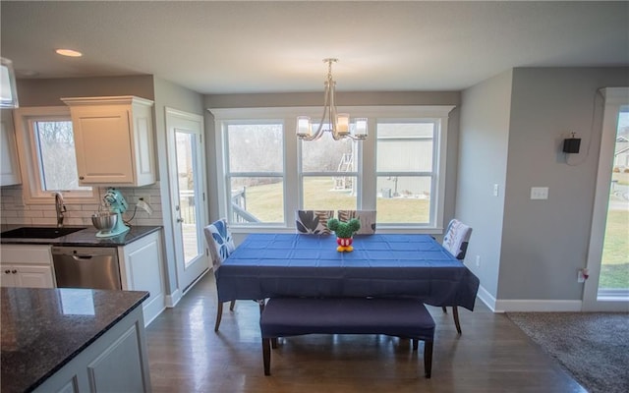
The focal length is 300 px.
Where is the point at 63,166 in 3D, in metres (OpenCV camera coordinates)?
(-2.56, -0.31, 3.07)

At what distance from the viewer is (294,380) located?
7.02 feet

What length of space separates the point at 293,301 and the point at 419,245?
1.28 m

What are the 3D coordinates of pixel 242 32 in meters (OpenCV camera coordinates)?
(-0.45, -1.02, 1.88)

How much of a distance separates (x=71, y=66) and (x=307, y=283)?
2675 millimetres

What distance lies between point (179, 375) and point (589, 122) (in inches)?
160

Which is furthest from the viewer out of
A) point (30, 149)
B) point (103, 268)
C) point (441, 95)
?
point (441, 95)

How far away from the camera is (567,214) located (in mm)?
2881

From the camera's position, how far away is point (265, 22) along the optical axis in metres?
1.72

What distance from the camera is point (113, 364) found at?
133 centimetres

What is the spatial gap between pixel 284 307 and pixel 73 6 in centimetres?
217

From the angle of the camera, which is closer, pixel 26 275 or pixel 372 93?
pixel 26 275

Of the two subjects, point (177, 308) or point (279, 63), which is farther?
point (177, 308)

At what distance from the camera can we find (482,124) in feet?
10.8

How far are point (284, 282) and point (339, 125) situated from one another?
4.32 ft

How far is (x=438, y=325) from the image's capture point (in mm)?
2803

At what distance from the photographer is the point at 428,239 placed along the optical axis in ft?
9.83

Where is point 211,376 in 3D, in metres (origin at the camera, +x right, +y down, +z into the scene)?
(-0.74, 1.30, 2.18)

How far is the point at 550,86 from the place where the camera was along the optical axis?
273 cm

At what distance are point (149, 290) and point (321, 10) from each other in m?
2.81

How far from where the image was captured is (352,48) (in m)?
2.19

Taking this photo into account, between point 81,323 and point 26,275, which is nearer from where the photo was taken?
point 81,323

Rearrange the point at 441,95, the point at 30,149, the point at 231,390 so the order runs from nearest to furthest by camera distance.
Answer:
the point at 231,390 → the point at 30,149 → the point at 441,95
